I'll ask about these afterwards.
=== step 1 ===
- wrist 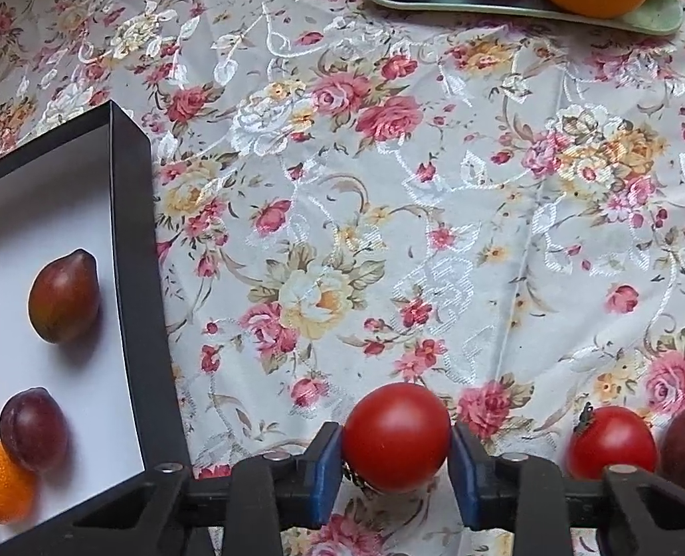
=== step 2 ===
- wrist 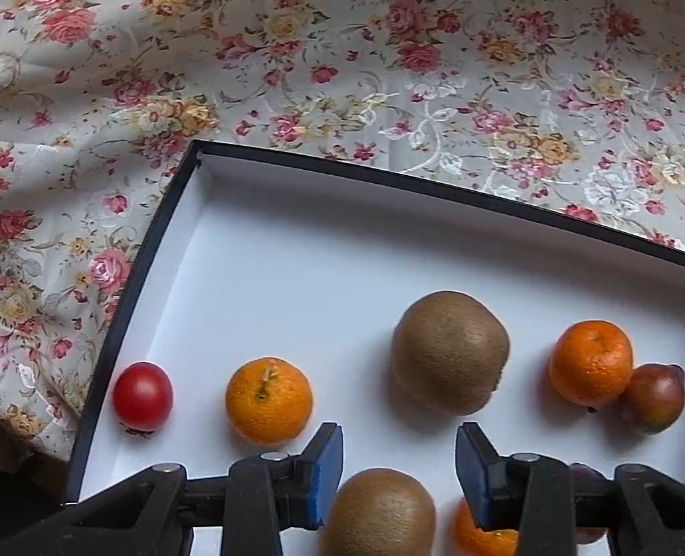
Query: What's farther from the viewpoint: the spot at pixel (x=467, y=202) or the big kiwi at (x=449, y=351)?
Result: The spot at pixel (x=467, y=202)
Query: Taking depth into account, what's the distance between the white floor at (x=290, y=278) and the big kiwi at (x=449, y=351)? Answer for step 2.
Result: About 10.5cm
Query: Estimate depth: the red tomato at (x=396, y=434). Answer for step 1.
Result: About 13.3cm
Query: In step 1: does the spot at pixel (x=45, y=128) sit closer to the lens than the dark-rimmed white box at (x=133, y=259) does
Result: No
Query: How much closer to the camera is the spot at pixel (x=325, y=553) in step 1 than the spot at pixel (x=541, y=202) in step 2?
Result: 10.9cm
